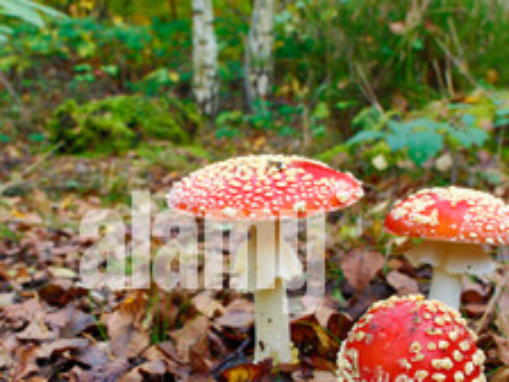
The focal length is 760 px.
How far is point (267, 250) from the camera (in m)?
0.43
